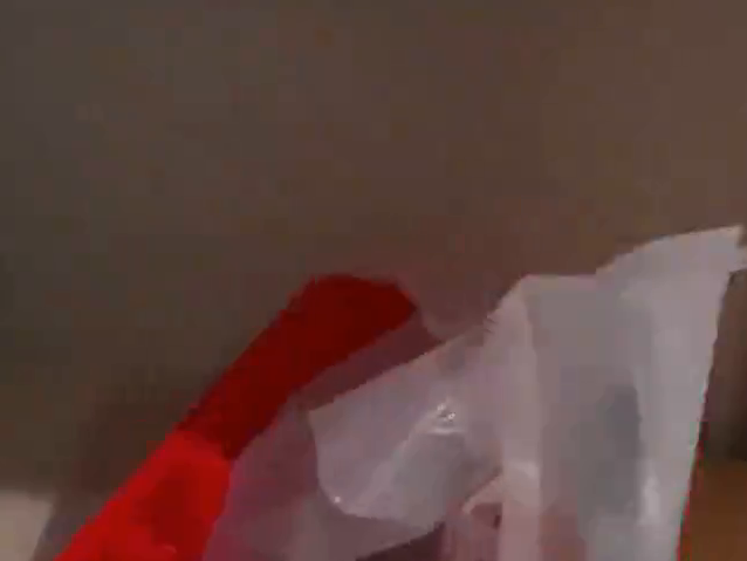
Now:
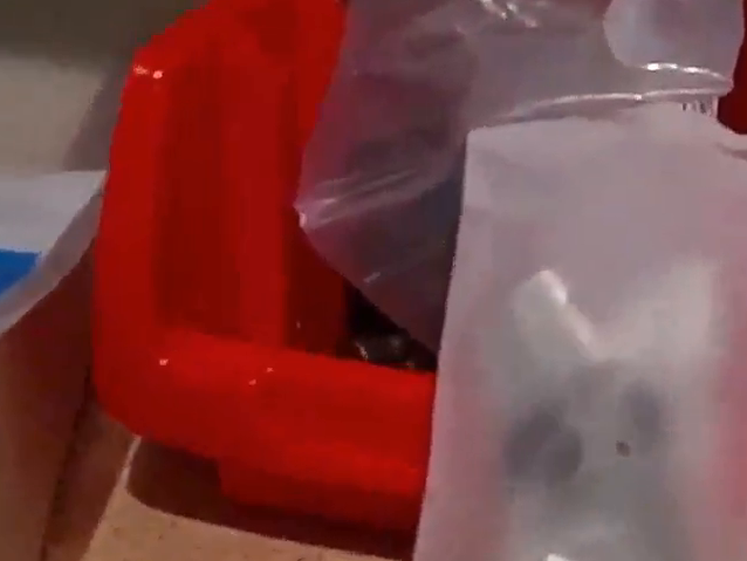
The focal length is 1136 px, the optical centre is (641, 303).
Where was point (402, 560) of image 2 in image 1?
out of view
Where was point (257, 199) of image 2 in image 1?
out of view
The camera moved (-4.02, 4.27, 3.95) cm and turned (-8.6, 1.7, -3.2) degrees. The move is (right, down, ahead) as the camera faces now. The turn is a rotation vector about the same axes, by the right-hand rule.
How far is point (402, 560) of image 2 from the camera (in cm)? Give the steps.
In image 1: out of view, so can't triangulate
Depth by eye ≈ 17.4 cm
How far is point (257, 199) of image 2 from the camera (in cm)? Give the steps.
In image 1: out of view, so can't triangulate
Depth by eye ≈ 16.2 cm
